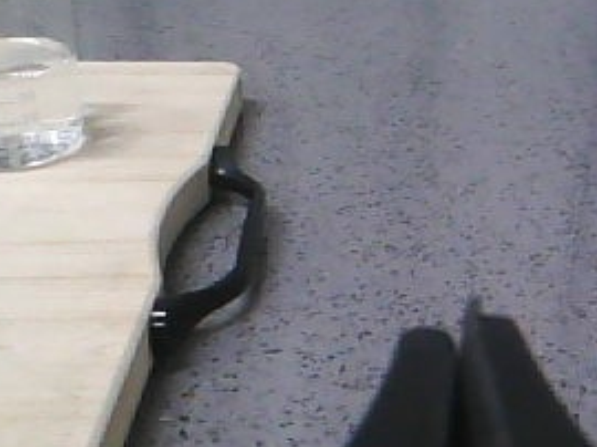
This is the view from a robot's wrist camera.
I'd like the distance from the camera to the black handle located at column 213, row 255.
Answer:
35.5 centimetres
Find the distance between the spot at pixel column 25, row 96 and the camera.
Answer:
36.7 centimetres
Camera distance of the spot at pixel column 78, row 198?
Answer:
35.4 centimetres
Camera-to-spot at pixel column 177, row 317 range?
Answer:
30.1 centimetres
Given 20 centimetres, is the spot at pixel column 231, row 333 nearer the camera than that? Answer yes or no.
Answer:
No
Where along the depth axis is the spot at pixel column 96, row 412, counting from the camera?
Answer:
25.5 centimetres
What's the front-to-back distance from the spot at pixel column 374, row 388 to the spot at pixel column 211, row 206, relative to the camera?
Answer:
9.6 centimetres
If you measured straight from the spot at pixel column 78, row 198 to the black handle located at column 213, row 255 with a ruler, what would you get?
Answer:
4.5 centimetres
